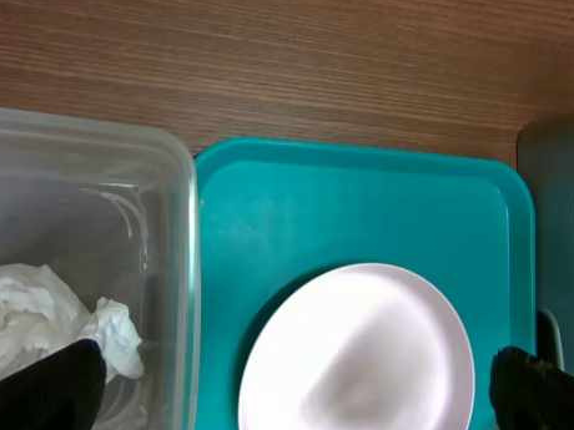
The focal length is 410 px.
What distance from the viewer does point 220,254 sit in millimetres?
282

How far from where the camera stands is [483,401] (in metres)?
0.34

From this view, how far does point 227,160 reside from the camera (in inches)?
11.07

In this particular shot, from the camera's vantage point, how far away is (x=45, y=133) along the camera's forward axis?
16.9 centimetres

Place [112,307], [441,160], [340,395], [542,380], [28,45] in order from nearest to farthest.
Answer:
[542,380] < [112,307] < [28,45] < [340,395] < [441,160]

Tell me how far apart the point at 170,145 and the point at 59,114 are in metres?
0.13

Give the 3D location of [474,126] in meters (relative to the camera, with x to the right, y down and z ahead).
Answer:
(0.169, -0.079, 0.358)

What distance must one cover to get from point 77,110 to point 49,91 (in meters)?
0.02

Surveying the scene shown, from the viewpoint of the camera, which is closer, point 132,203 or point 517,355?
point 517,355

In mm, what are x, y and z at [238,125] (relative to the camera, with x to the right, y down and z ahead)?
(-34, -65, 295)

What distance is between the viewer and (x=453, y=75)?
13.95 inches

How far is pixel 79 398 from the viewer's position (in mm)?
86

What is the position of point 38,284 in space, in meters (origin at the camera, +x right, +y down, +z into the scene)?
(-0.120, 0.034, 0.198)

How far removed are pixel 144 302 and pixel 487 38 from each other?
37.0cm

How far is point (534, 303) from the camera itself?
1.138ft

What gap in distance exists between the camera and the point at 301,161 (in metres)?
0.30

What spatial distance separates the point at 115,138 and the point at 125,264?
0.12m

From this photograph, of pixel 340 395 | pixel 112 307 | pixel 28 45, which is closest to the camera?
pixel 112 307

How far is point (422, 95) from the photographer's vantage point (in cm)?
34.3

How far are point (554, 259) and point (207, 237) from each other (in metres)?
0.29

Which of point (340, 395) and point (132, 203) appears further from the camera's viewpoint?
point (340, 395)

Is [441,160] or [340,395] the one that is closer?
[340,395]

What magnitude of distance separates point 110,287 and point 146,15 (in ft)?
0.61
